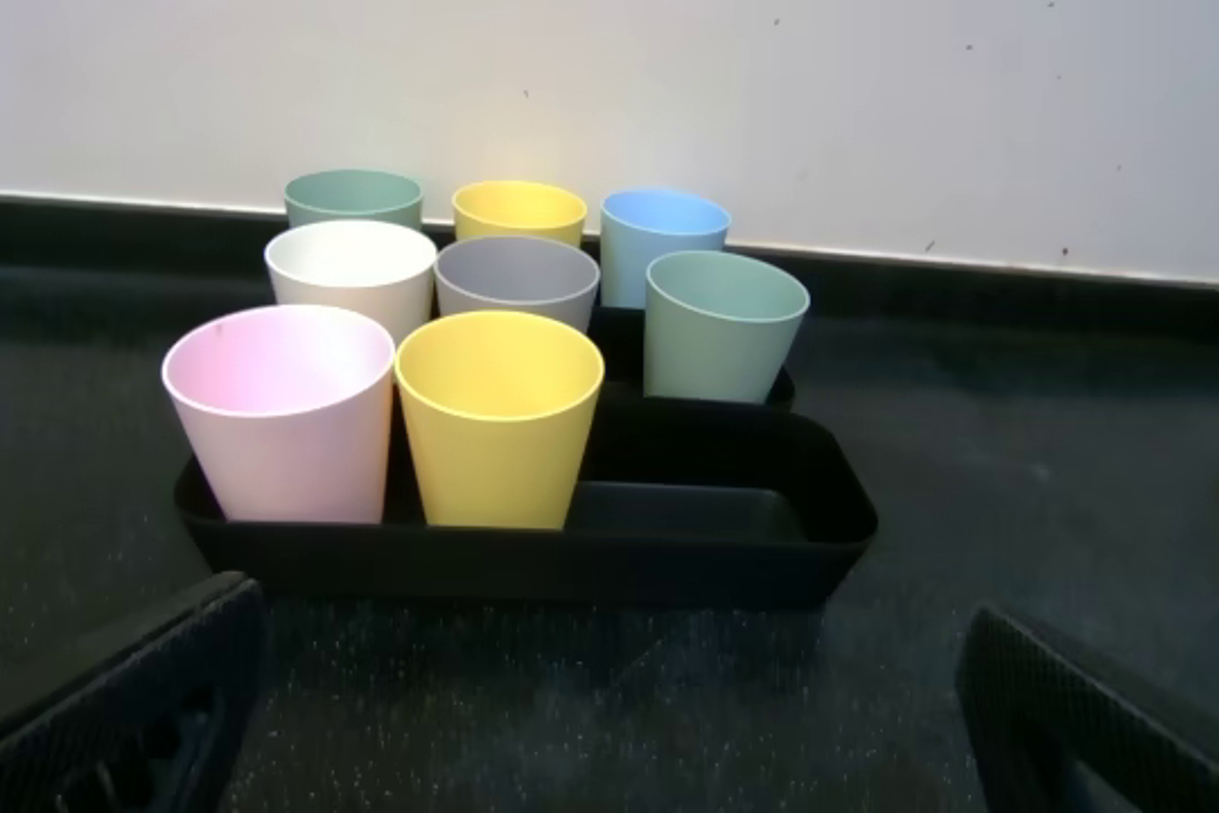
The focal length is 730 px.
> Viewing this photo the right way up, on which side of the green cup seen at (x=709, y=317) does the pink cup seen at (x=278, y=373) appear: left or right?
Left
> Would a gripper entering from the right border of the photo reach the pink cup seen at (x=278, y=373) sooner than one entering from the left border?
No
